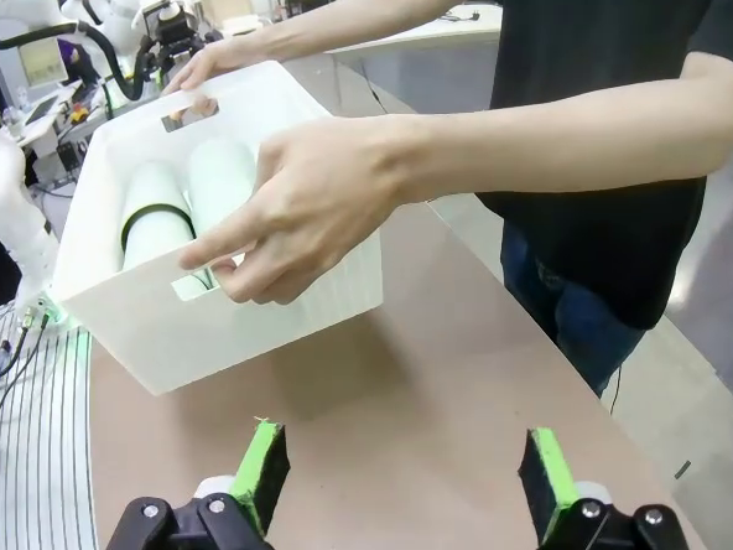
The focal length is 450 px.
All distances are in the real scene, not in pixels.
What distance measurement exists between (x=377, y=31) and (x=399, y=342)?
0.430 metres

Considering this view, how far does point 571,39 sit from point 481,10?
2.321 metres

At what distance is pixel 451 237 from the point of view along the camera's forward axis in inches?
27.32

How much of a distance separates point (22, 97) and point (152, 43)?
9.634 feet

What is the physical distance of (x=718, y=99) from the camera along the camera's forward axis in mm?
263

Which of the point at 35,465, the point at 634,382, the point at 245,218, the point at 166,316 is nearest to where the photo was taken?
the point at 245,218

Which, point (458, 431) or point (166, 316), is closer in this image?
point (166, 316)

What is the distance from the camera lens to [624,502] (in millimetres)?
360

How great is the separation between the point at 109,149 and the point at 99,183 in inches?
3.59

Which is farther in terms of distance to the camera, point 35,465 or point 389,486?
point 35,465

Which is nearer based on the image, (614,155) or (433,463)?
(614,155)

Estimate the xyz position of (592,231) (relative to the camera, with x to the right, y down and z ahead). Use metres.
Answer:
(0.305, -0.062, 0.542)

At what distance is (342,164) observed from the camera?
0.263 meters

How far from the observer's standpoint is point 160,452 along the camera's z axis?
0.465 meters

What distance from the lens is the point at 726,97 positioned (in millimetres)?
263

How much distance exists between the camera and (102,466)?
45.2cm

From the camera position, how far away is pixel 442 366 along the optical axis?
0.519 metres

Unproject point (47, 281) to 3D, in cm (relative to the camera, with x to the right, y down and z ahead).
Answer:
(-70.8, 0.7, 80.3)

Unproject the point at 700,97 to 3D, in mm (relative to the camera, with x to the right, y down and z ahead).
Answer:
(269, -148, 264)

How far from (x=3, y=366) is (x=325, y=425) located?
840 mm

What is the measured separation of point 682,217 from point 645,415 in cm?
121.5

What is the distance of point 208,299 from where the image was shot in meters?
0.328

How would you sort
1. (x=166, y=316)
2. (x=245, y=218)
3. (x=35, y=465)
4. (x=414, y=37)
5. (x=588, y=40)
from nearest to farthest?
(x=245, y=218), (x=166, y=316), (x=588, y=40), (x=35, y=465), (x=414, y=37)
